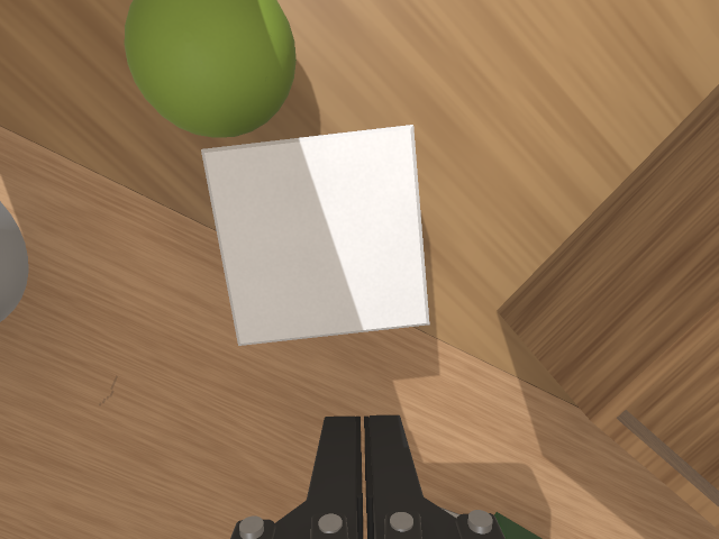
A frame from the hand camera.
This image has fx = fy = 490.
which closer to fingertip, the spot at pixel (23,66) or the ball The ball
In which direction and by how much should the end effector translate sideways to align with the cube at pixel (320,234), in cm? Left: 1.0 cm
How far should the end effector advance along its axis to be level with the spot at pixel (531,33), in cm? Approximately 2.7 cm
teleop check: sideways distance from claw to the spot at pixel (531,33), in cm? Right: 4.8 cm
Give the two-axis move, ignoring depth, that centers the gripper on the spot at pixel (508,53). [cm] Right: 4.2 cm, up: 11.0 cm
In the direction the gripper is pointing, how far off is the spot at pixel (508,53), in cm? Approximately 2.7 cm
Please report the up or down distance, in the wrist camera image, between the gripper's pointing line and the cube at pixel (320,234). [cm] Up: 6.6 cm
